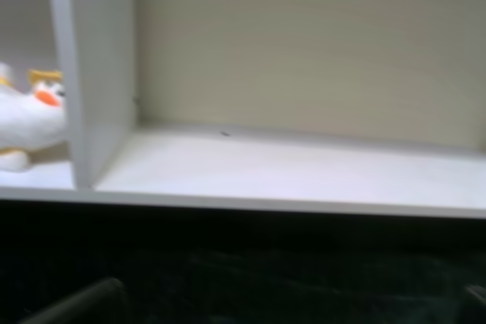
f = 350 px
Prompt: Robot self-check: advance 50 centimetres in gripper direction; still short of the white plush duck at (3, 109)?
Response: No

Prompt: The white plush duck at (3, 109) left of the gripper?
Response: Yes

